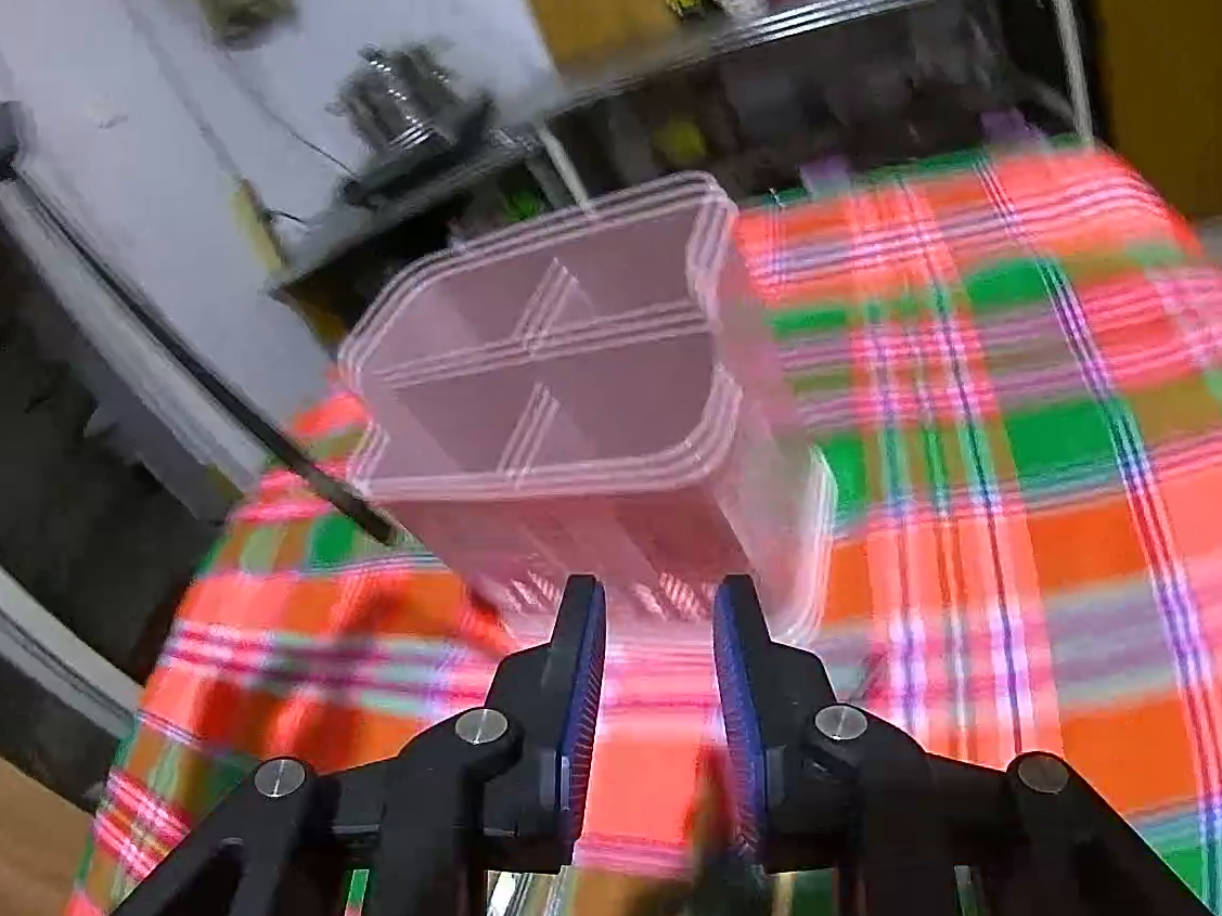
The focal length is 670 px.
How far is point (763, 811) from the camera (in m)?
0.07
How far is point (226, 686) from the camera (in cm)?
34.6
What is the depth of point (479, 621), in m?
0.30
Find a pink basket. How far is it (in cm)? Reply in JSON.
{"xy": [577, 394], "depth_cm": 22.0}
